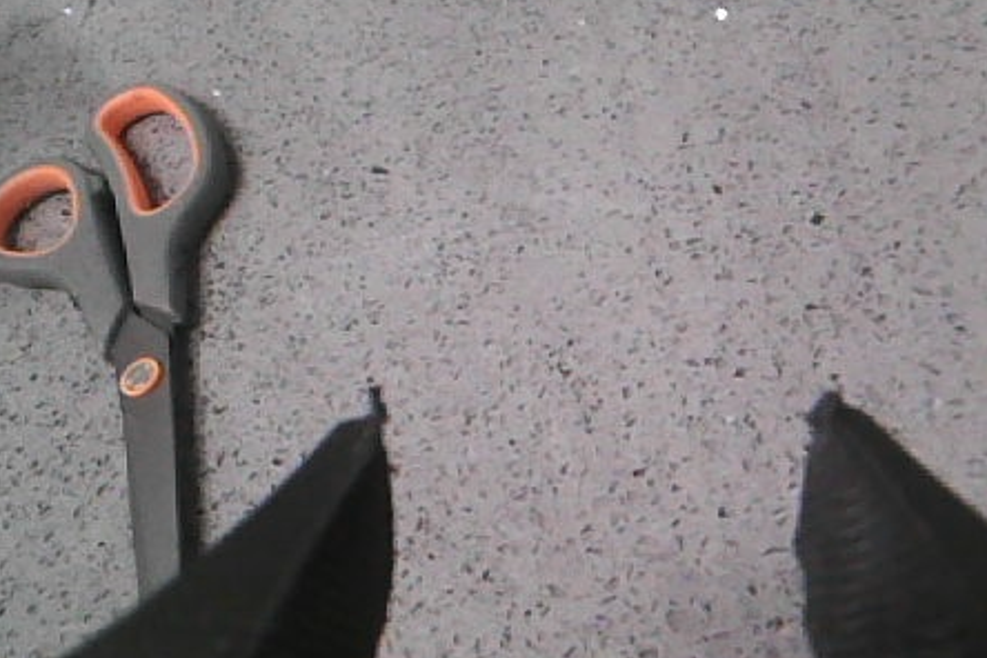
Input: Horizontal alignment with the scissors at pixel column 125, row 254 requires moving which way, left or right?
Output: Easy: left.
Input: How far to go forward till I'm level with the scissors at pixel column 125, row 254 (centimetres)?
Output: 19.1 centimetres or so.
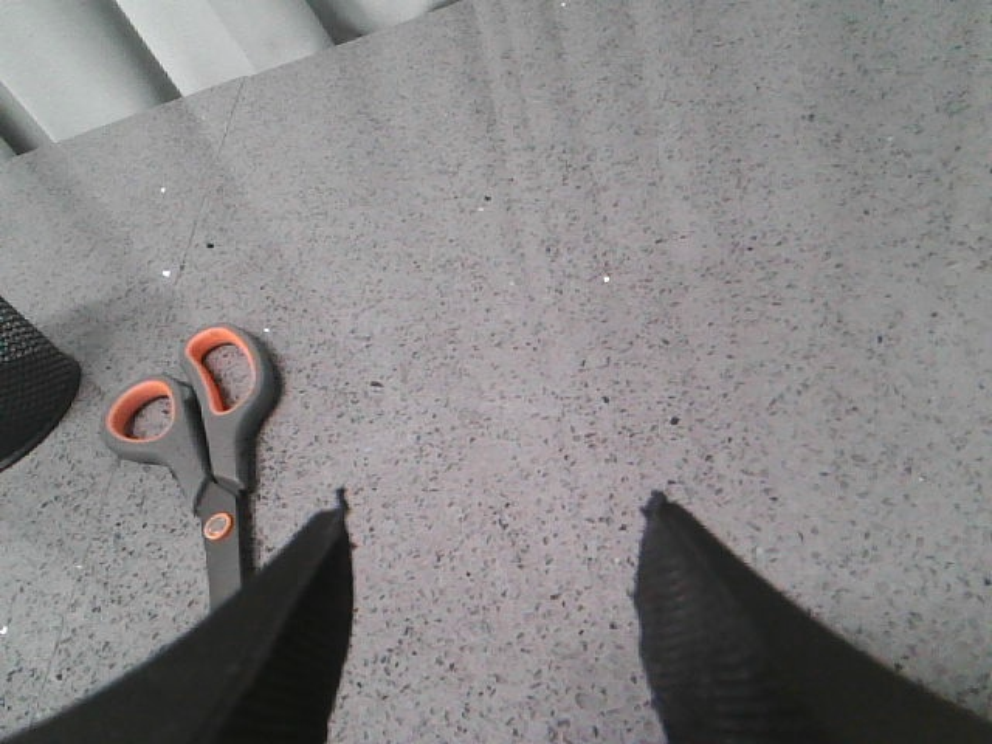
Input: Horizontal alignment with the scissors at pixel column 205, row 445 requires moving which way, left or right?
Output: Easy: left.
Input: How far to go forward till I'm level with the scissors at pixel column 205, row 445 (centimetres)?
Output: 18.9 centimetres or so.
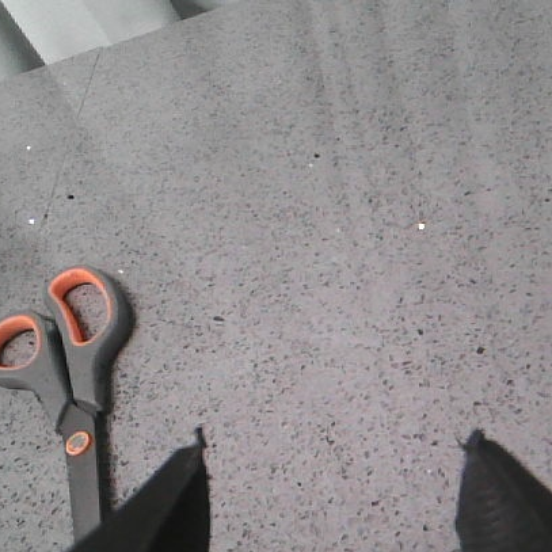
Input: Horizontal alignment with the scissors at pixel column 68, row 372 requires moving which way, left or right?
Output: Easy: left.
Input: How far to go forward till I'm level with the scissors at pixel column 68, row 372 (centimetres)?
Output: 19.0 centimetres or so.
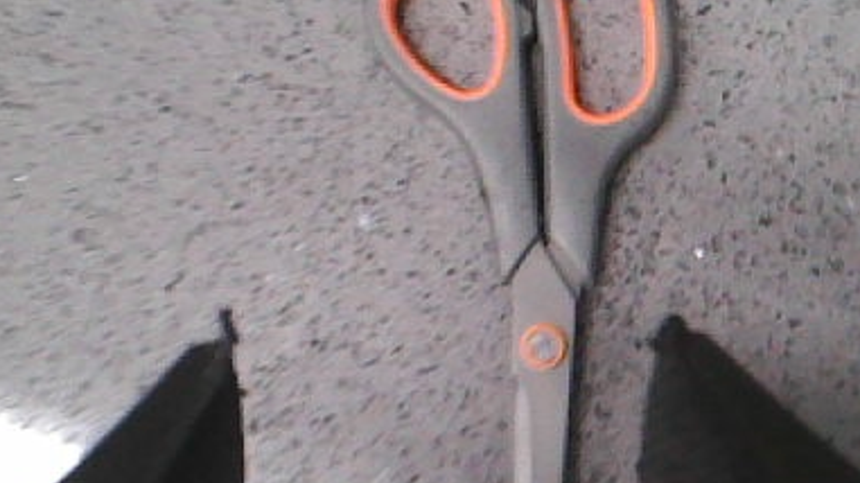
Input: Horizontal alignment with the scissors at pixel column 549, row 152 requires moving which way, left or right?
Output: Easy: right.
Input: How far to go forward till I'm level with the scissors at pixel column 549, row 152 (centimetres)?
Output: 14.9 centimetres or so.
